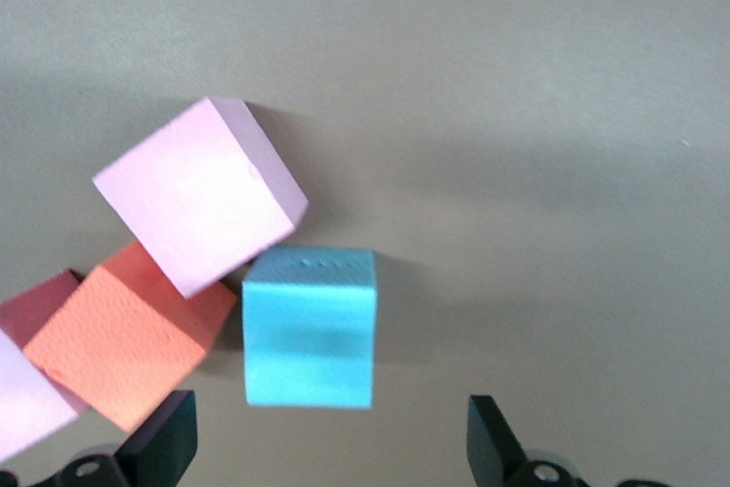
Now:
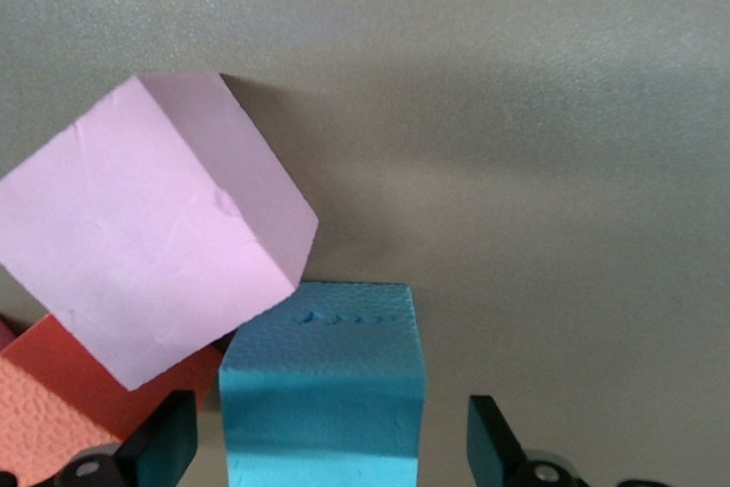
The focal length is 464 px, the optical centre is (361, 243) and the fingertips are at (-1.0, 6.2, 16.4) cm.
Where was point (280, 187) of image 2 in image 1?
[283, 174]
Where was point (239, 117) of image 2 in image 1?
[256, 128]
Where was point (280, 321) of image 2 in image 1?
[281, 264]
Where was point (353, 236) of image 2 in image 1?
[331, 212]
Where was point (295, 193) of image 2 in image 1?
[292, 180]
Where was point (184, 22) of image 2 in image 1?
[223, 68]
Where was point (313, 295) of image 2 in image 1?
[303, 253]
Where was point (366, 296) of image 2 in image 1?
[340, 253]
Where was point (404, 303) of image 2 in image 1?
[366, 258]
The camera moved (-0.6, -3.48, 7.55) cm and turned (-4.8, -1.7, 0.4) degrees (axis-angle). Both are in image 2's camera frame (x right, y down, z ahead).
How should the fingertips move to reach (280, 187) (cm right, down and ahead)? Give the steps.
Same point in image 1: (283, 174)
Lens distortion: small
Corrected for the turn = (283, 174) rotated by (4.8, 1.7, -0.4) degrees = (295, 135)
Parallax in y = 135 − 187 = -52 px
Pixels from centre = 135 − 243 = -108 px
Depth = (focal length × move down − pixels from centre × move ahead) ÷ parallax = (464 × (-3.48) − (-108) × 7.55) ÷ (-52) = (-1614.72 − (-815.4)) ÷ (-52) = -799.32 ÷ (-52) = 15.4 cm
Right of the camera = (x − centre x) × depth ÷ focal length = (280 − 361) × 15.4 ÷ 464 = -2.7 cm
Down from the camera = (y − centre y) × depth ÷ focal length = (187 − 243) × 15.4 ÷ 464 = -1.9 cm
From the fingertips = (right, down, depth) − fingertips = (-2.7, -1.9, 15.4) − (-1.0, 6.2, 16.4) = (-1.7, -8.1, -1.0) cm
Between the fingers? no
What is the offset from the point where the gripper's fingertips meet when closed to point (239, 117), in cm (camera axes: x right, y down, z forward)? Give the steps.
Same point in image 1: (256, 128)
Lens distortion: small
Corrected for the turn = (256, 128) rotated by (4.8, 1.7, -0.4) degrees = (267, 87)
Parallax in y = 87 − 117 = -30 px
Pixels from centre = 87 − 243 = -156 px
Depth = (focal length × move down − pixels from centre × move ahead) ÷ parallax = (464 × (-3.48) − (-156) × 7.55) ÷ (-30) = (-1614.72 − (-1177.8)) ÷ (-30) = -436.92 ÷ (-30) = 14.6 cm
Right of the camera = (x − centre x) × depth ÷ focal length = (239 − 361) × 14.6 ÷ 464 = -3.8 cm
Down from the camera = (y − centre y) × depth ÷ focal length = (117 − 243) × 14.6 ÷ 464 = -4.0 cm
From the fingertips = (right, down, depth) − fingertips = (-3.8, -4.0, 14.6) − (-1.0, 6.2, 16.4) = (-2.8, -10.2, -1.8) cm
Between the fingers? no
